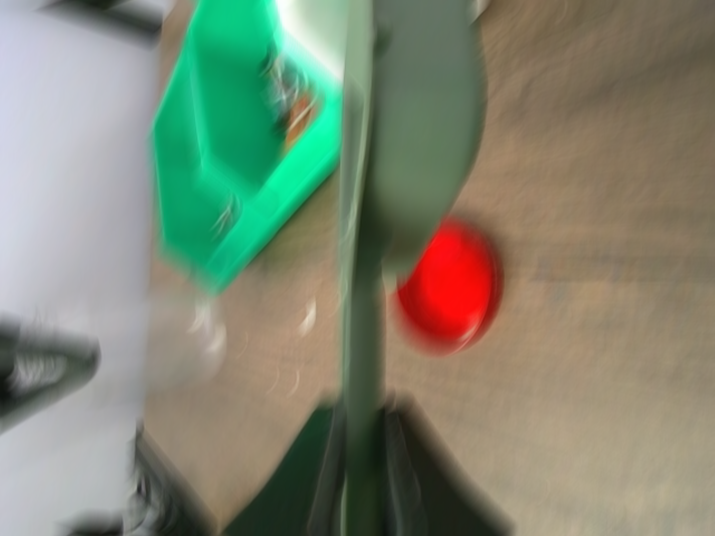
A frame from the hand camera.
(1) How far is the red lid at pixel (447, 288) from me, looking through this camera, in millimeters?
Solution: around 240 mm
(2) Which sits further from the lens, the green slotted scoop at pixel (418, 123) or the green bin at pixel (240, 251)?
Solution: the green bin
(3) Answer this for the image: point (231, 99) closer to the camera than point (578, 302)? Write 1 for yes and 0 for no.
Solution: 0
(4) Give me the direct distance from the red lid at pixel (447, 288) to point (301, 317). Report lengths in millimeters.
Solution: around 154 mm
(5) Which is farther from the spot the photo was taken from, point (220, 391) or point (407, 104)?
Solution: point (220, 391)
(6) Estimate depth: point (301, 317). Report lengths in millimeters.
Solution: around 358 mm
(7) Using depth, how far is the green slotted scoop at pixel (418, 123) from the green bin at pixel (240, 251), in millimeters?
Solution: around 317 mm
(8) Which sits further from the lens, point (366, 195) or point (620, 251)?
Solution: point (620, 251)
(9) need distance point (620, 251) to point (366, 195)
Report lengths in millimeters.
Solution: around 141 mm
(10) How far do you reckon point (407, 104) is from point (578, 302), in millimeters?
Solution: around 150 mm
